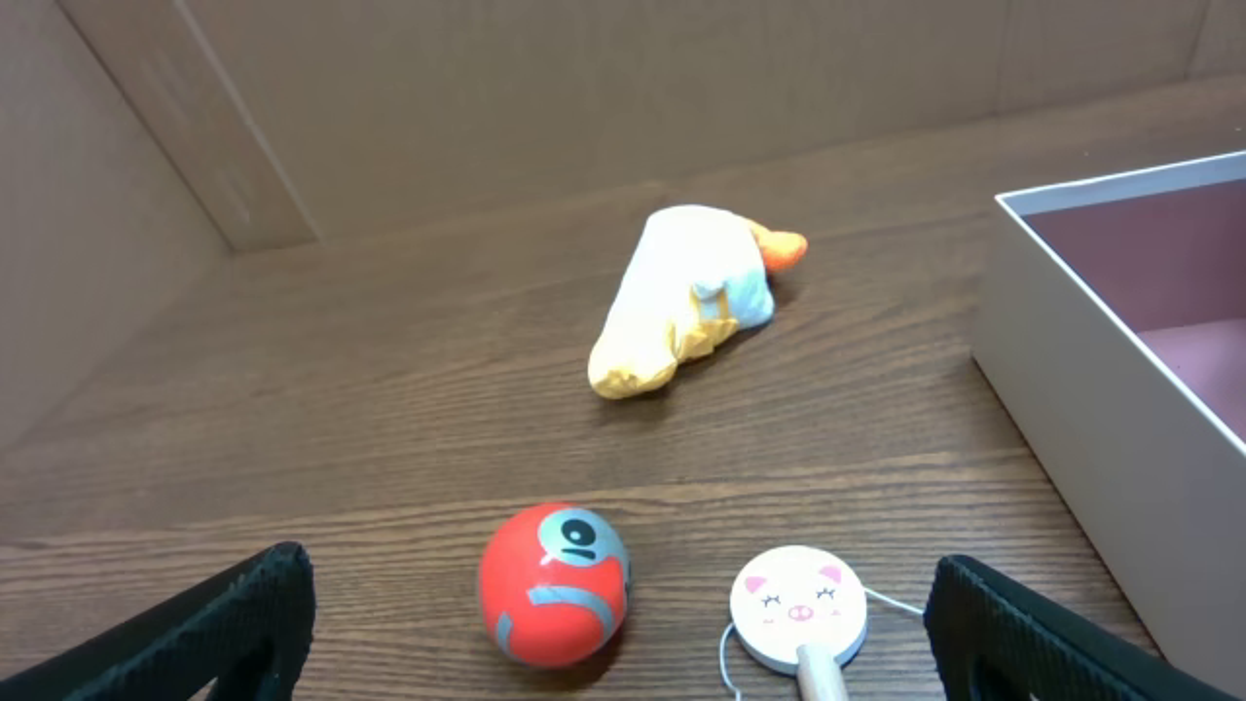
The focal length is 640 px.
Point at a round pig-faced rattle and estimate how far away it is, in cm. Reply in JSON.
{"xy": [799, 592], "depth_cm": 24.0}
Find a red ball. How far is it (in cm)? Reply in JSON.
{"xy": [555, 565], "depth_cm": 22.1}
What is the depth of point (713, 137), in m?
0.572
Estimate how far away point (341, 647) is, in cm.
27.7
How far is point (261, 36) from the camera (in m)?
0.544
